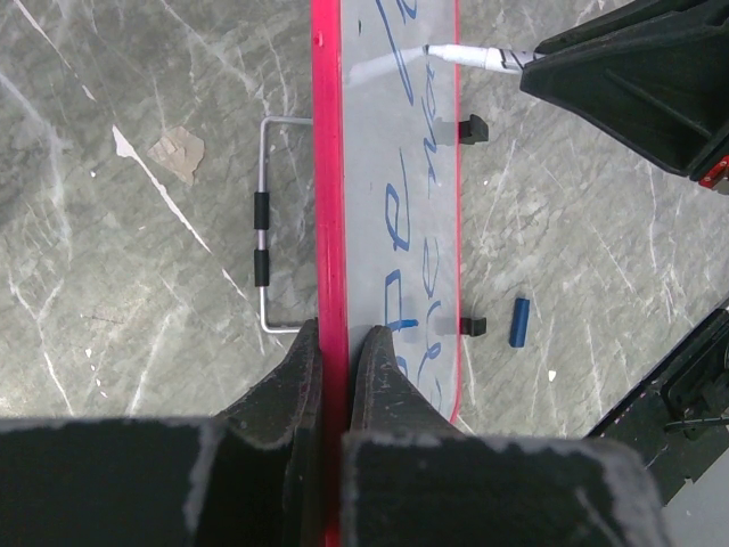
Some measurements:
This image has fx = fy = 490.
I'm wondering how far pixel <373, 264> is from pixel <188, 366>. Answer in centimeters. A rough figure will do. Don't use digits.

twenty-four centimetres

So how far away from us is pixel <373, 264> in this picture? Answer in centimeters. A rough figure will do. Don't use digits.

fifteen centimetres

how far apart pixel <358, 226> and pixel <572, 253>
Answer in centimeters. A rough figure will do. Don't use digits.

thirty-five centimetres

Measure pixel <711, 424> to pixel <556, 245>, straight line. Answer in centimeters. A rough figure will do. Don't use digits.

twenty-five centimetres

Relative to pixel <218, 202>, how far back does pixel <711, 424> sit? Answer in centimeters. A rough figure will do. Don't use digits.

thirteen centimetres

